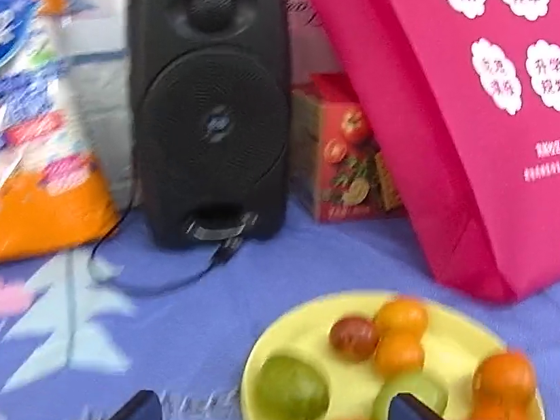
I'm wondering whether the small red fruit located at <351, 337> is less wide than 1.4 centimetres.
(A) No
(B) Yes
A
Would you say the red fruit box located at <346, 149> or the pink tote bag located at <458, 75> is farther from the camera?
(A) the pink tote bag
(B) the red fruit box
B
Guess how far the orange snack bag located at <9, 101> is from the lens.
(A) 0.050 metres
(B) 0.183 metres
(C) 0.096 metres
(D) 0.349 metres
D
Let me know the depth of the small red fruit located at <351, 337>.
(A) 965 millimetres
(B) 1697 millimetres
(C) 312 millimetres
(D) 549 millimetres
C
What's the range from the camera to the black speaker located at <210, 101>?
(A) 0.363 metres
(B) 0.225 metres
A
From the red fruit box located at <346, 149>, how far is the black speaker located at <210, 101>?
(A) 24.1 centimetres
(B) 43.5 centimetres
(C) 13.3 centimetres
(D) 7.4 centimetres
C
